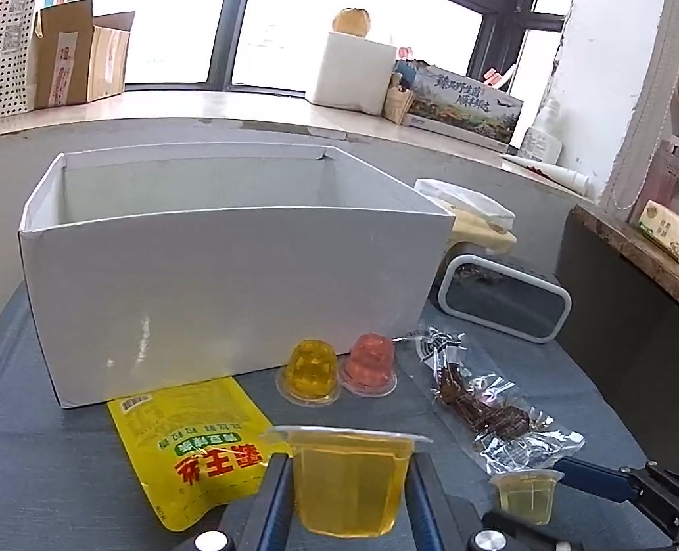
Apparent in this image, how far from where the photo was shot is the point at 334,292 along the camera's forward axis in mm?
275

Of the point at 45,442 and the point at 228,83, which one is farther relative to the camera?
the point at 228,83

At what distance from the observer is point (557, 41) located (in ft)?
2.611

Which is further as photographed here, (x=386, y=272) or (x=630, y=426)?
(x=630, y=426)

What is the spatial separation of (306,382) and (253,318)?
0.057 m

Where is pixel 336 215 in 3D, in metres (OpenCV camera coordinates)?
(-0.002, -0.036, 0.244)

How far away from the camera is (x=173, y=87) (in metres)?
0.887

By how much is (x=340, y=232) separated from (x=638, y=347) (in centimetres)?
124.9

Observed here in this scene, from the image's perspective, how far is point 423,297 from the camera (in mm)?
328

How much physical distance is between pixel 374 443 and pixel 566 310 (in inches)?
13.95

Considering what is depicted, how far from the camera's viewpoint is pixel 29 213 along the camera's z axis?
18.0 centimetres

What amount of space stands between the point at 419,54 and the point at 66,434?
1191 mm

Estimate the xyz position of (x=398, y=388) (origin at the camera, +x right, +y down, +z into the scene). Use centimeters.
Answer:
(4.4, 8.4, 29.2)

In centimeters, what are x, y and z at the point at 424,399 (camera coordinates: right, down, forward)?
(6.4, 9.1, 28.6)

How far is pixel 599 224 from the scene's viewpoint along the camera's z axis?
2.053 feet

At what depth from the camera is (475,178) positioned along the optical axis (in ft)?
2.021

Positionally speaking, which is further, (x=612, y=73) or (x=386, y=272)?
(x=612, y=73)

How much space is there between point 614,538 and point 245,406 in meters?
0.277

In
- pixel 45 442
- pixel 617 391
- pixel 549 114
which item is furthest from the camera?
pixel 617 391

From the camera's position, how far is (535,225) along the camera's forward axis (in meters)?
0.693

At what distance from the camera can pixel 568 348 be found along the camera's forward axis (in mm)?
917

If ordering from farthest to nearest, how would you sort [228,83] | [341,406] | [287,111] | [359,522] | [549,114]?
[228,83] → [549,114] → [287,111] → [341,406] → [359,522]

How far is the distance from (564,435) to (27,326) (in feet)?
1.501
